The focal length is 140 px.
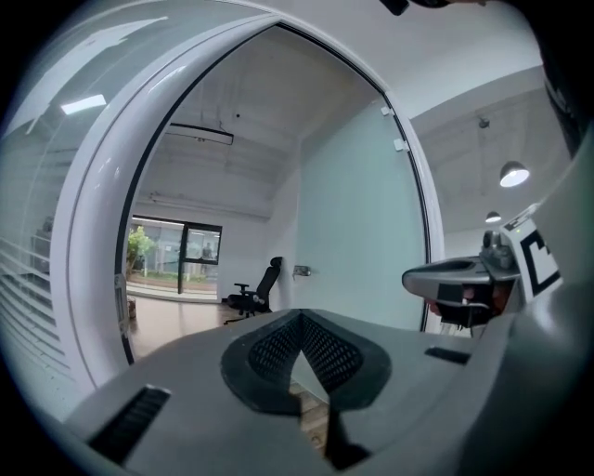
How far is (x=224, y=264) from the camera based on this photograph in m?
2.994

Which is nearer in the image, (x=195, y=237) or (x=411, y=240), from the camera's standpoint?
(x=411, y=240)

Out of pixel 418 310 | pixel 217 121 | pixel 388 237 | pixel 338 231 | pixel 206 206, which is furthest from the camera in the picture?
pixel 206 206

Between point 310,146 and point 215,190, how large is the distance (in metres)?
2.645

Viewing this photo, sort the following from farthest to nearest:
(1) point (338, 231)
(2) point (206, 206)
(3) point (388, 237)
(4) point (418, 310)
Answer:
(2) point (206, 206)
(1) point (338, 231)
(3) point (388, 237)
(4) point (418, 310)

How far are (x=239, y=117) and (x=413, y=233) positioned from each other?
2926 mm

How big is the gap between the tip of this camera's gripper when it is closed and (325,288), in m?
0.884

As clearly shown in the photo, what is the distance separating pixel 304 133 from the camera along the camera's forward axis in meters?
2.074

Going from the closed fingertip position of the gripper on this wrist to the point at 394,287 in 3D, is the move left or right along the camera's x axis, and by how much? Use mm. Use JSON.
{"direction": "right", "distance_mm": 453}

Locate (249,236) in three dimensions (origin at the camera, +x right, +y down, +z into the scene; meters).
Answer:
(-1.173, -0.044, 3.270)

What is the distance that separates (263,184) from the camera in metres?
3.407

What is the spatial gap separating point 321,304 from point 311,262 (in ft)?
1.041

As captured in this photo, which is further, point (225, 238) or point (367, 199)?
point (225, 238)

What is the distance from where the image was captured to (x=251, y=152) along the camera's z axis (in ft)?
8.855

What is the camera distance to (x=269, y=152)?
2.744m

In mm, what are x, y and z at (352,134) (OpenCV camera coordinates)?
(404, -774, 861)

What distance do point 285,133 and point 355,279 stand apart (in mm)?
2761

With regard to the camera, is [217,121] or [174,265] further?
[174,265]

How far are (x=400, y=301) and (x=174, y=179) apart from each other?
417.3cm

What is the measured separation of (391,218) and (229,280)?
10.906 ft

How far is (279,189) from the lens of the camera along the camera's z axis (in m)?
2.912

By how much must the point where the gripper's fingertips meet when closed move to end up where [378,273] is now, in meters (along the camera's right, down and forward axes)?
(0.406, 0.129, 0.543)

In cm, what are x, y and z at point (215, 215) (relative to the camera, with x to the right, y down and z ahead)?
(-193.7, -54.9, 301.0)

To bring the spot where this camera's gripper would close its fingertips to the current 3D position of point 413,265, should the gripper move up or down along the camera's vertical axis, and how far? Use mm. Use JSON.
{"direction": "down", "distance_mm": 66}

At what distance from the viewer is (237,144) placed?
97.00 inches

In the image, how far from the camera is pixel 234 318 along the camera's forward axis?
7.178ft

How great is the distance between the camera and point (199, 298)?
270.5 cm
